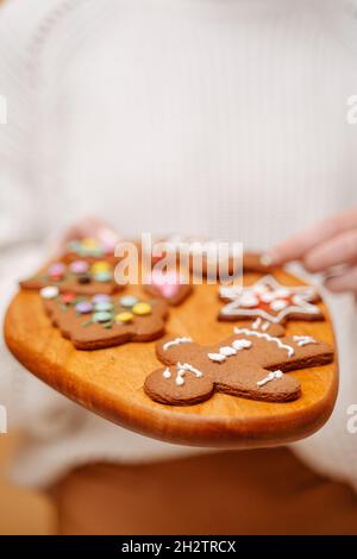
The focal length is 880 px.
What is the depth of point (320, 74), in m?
0.74
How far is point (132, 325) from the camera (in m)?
0.54
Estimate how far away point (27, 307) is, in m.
0.57
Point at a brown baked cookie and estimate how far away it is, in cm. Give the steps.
Pixel: (235, 368)
Endpoints: (146, 380), (332, 356)
Size in pixels = √((332 - 146)² + (380 - 356)²) = 188 px
Physical size ≈ 10.5 cm
Distance = focal length × physical size / size in pixels = 880 × 10.5 / 188 = 49.1 cm
